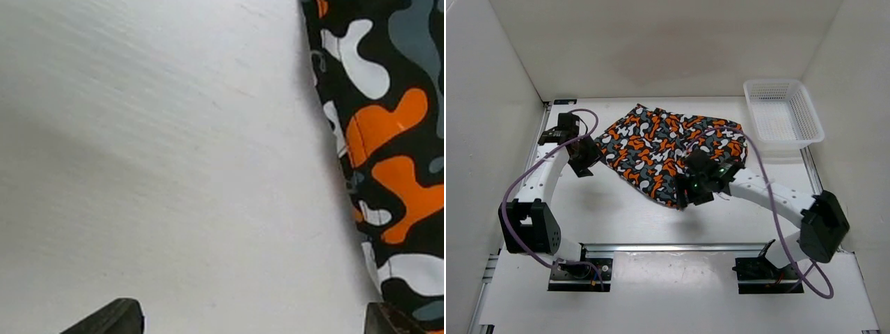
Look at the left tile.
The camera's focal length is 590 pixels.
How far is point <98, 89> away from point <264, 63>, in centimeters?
7.1 centimeters
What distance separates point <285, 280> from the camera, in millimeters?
321 millimeters
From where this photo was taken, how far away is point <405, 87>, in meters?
0.261 meters
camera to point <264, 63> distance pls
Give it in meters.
0.264 meters
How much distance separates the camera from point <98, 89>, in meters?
0.252 meters
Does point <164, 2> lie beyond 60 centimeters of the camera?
no
